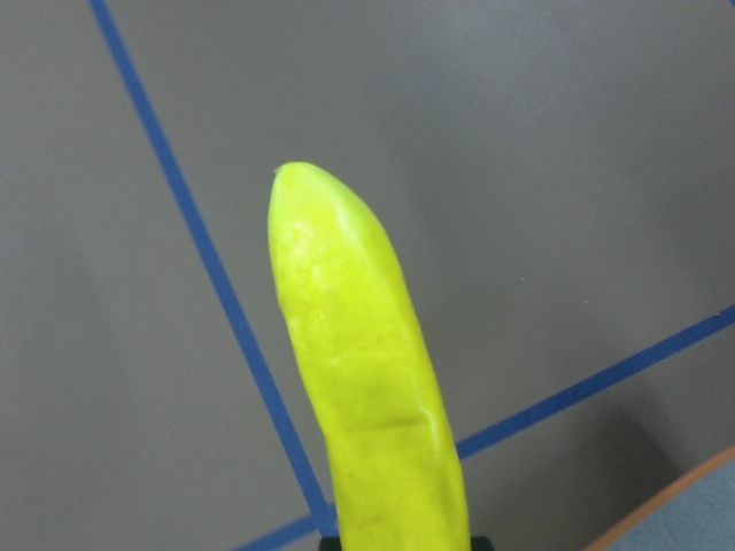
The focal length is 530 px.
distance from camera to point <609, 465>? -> 31 centimeters
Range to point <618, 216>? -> 34 centimeters
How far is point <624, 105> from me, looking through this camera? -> 35 centimeters
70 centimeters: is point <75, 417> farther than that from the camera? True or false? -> False
